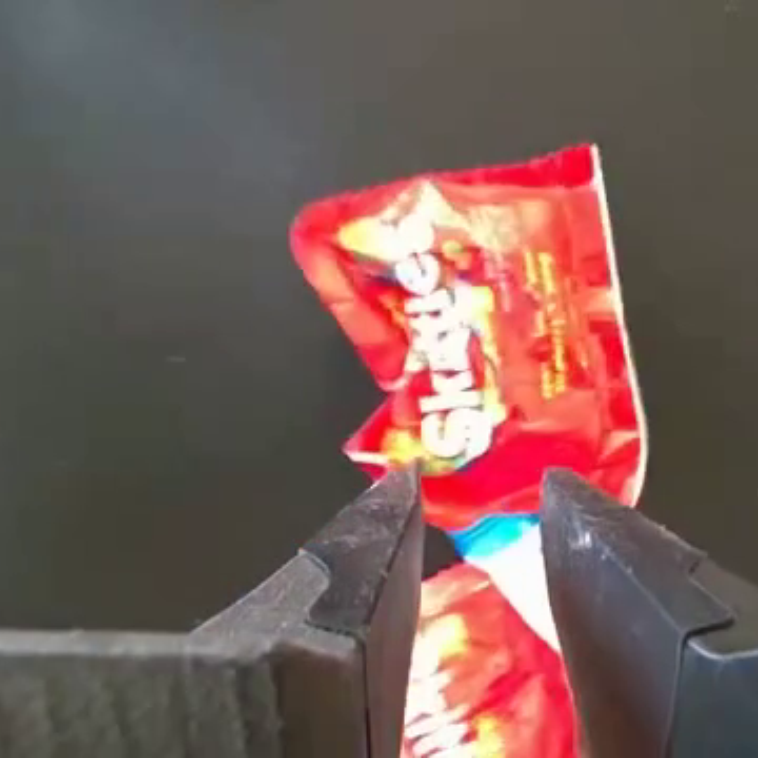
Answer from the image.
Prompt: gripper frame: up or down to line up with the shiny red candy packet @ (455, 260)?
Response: Up.

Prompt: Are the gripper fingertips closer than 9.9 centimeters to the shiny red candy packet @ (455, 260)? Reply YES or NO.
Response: YES.

